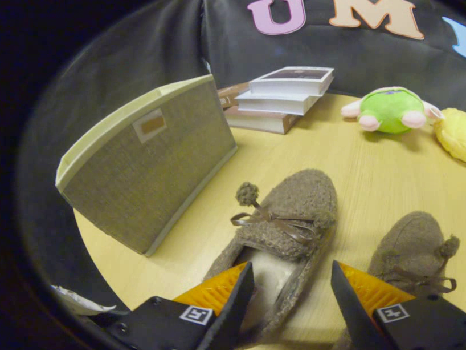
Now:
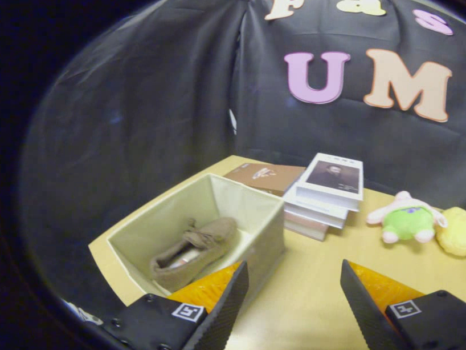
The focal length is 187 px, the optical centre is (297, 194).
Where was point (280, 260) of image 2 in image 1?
[229, 156]
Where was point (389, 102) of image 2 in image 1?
[356, 22]
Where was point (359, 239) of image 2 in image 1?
[332, 131]
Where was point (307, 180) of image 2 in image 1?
[265, 77]
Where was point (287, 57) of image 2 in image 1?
[249, 6]
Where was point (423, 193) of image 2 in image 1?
hidden
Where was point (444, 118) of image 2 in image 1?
[421, 36]
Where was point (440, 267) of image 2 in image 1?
[448, 169]
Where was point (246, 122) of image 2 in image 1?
[219, 63]
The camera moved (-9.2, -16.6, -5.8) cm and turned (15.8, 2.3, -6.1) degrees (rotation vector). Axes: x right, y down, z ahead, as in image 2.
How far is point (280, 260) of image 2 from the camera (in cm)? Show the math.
In image 1: (229, 156)
Lens distortion: too large to triangulate
Estimated depth ≈ 38.6 cm
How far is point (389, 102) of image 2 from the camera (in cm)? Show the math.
In image 1: (356, 22)
Lens distortion: too large to triangulate
Estimated depth ≈ 59.8 cm
